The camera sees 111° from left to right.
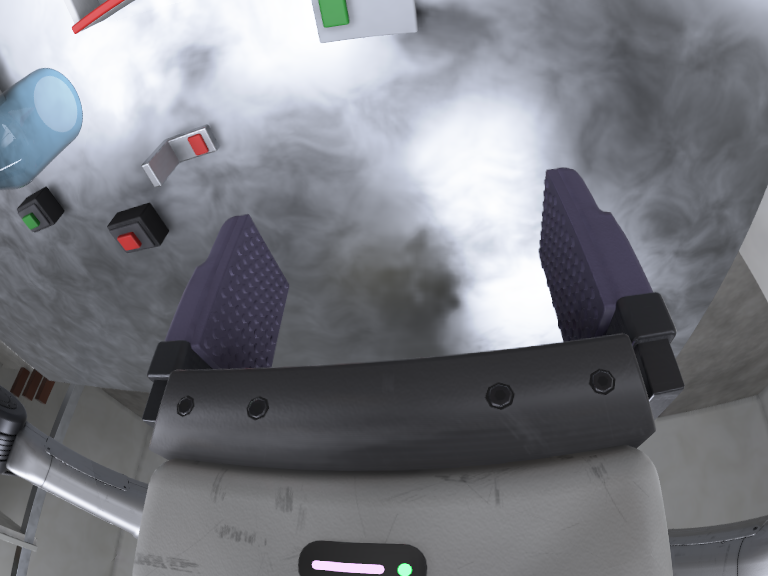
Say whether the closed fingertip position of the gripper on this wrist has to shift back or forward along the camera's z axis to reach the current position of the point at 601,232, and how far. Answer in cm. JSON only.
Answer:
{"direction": "back", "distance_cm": 4.4}

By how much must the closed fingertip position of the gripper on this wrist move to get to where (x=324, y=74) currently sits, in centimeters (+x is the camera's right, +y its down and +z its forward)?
(-5.0, -14.2, 13.6)

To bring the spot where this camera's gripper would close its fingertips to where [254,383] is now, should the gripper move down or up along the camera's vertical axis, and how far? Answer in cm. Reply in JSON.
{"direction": "down", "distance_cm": 3.7}

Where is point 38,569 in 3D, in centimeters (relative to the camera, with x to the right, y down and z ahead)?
(-302.0, 246.0, 185.3)

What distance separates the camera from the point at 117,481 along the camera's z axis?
0.396 metres

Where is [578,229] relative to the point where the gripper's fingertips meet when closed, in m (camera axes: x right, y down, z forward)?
(0.043, 0.004, -0.041)

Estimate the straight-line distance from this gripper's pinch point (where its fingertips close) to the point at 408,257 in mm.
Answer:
280

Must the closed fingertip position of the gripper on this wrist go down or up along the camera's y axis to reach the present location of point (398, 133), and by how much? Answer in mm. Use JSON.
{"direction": "up", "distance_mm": 106}

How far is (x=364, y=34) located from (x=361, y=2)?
0.023 m

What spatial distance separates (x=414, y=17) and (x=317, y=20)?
65 mm

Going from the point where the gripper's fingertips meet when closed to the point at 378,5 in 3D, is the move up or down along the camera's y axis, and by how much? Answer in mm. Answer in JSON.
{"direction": "up", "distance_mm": 166}

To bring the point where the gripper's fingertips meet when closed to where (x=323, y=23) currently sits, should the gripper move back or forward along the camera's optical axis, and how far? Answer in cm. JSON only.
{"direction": "forward", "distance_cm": 8.9}

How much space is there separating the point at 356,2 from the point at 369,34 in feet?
0.081

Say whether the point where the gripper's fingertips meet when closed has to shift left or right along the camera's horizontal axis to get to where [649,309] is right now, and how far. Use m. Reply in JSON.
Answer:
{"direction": "right", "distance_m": 0.049}

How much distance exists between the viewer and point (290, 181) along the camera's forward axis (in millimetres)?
345

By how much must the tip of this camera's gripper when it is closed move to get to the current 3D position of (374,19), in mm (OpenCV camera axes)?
(-12, -159, 90)

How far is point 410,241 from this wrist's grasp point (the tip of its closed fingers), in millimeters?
264

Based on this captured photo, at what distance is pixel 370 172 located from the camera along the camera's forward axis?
333 millimetres

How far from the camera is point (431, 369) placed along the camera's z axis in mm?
67

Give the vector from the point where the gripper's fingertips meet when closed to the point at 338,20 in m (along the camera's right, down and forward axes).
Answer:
(-0.035, -0.157, 0.087)
